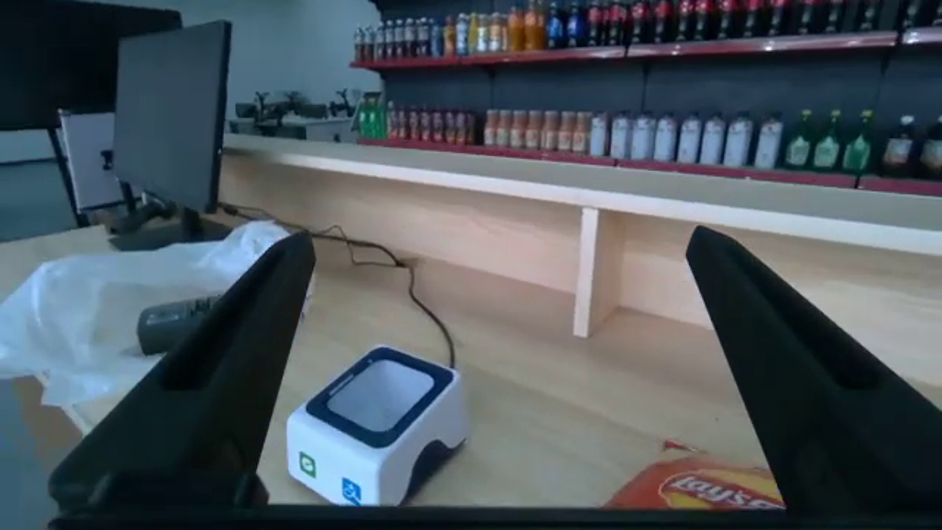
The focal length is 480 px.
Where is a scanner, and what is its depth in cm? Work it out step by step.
Position in the image: (376, 442)
Edges: (309, 488), (457, 369)
Apparent span = √((457 − 309)² + (488 − 369)²) = 190 px
Actual span ≈ 13.9 cm
Depth = focal length × actual span / apparent span = 480 × 13.9 / 190 = 35.1 cm
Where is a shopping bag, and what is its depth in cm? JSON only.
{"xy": [89, 317], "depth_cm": 53.4}
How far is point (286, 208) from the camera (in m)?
1.03
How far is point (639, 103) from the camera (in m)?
1.96
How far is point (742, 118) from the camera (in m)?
1.67
